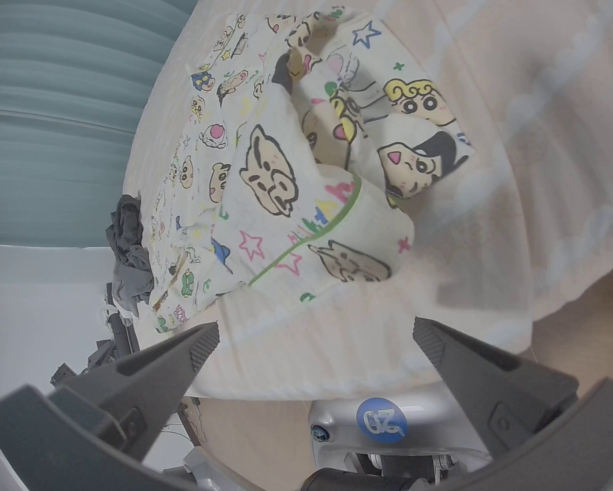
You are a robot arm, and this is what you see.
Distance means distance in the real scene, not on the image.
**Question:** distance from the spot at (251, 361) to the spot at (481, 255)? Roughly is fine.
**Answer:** 24 centimetres

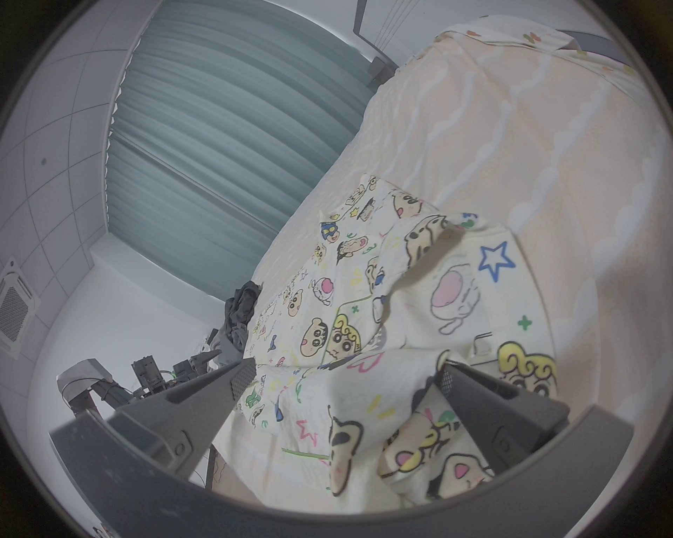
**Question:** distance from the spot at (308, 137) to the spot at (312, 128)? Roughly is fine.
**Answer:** 8 centimetres

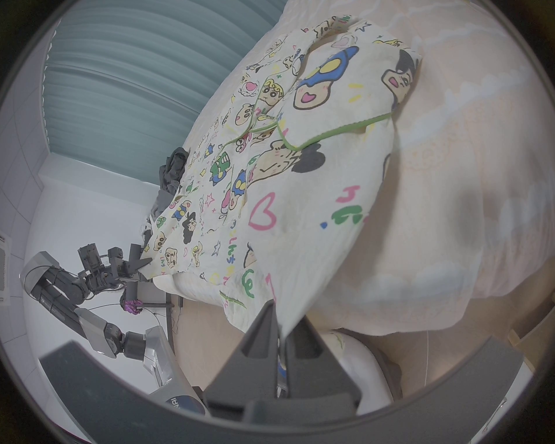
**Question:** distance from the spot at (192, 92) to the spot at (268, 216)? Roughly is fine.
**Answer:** 188 centimetres

